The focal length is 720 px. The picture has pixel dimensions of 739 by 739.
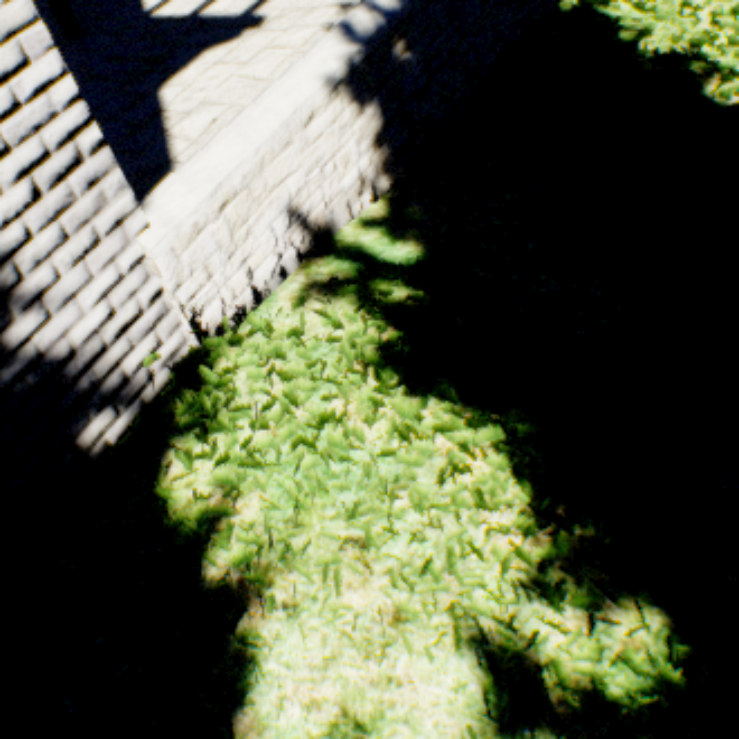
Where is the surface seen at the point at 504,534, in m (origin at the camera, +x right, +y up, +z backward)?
(0.53, -0.64, -3.24)

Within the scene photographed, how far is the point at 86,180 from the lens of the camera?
2833 millimetres

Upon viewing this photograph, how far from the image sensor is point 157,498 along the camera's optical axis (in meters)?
3.22

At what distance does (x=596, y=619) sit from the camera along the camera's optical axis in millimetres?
3101

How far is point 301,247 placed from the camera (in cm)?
417

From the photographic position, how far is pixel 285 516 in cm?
309

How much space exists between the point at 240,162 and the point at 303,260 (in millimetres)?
886

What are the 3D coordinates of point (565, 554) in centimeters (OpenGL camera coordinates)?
(76, -71, -325)

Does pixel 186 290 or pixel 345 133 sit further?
pixel 345 133

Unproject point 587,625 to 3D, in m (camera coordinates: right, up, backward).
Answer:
(0.79, -0.93, -3.08)

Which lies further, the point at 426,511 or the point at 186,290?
the point at 186,290

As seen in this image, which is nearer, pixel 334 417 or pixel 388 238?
pixel 334 417

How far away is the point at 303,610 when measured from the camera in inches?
116

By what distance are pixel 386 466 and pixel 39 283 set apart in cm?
168

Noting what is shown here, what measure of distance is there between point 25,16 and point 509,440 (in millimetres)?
2742

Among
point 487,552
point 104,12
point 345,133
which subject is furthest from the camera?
point 104,12

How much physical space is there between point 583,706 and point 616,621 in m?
0.33

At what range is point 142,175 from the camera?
16.8ft

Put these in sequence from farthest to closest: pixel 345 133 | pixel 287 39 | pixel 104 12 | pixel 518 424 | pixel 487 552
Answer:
pixel 104 12, pixel 287 39, pixel 345 133, pixel 518 424, pixel 487 552

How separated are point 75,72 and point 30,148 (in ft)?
17.1

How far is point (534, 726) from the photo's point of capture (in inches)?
113

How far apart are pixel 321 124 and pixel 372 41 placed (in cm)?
65

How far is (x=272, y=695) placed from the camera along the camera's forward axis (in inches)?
108
